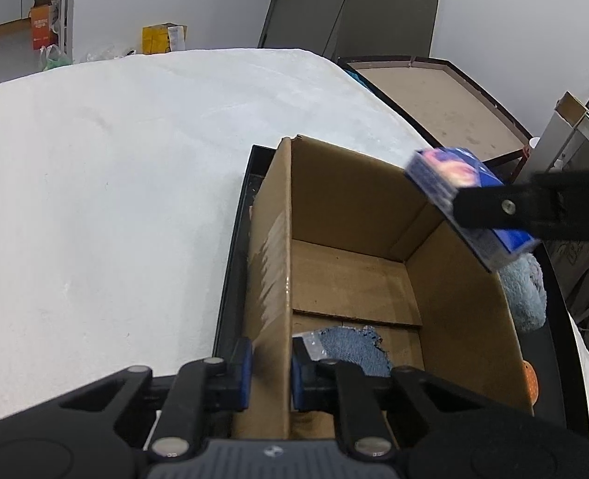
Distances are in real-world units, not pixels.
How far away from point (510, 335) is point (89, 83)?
56.5 cm

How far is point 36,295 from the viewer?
0.666ft

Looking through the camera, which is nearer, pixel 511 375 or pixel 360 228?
pixel 511 375

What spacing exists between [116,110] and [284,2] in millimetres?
1369

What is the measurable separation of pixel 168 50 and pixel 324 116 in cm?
110.0

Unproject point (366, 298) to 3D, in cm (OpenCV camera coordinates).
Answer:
(5.9, 4.8, 27.8)

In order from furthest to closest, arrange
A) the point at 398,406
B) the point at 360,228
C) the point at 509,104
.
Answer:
the point at 509,104 → the point at 360,228 → the point at 398,406

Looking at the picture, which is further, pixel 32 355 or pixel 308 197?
pixel 308 197

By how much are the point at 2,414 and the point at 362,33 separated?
0.923 meters

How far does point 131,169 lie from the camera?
315 mm

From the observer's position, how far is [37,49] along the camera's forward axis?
130.5 cm

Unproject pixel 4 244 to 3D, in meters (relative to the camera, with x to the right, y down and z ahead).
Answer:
(-0.244, 0.000, 0.217)

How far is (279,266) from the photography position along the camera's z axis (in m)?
0.156

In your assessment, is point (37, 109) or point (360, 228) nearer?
point (360, 228)

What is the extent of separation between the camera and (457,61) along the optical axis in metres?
0.857

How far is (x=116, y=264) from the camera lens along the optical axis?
0.801 ft

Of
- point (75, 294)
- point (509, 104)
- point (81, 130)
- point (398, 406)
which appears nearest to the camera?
point (398, 406)

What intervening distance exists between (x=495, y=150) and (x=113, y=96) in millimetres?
730

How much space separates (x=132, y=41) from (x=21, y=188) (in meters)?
1.280

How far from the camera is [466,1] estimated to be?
0.755 m

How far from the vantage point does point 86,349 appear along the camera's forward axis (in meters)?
0.194

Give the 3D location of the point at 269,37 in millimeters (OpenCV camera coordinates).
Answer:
(-109, -1012, 1520)

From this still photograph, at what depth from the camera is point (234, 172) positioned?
35.5 cm
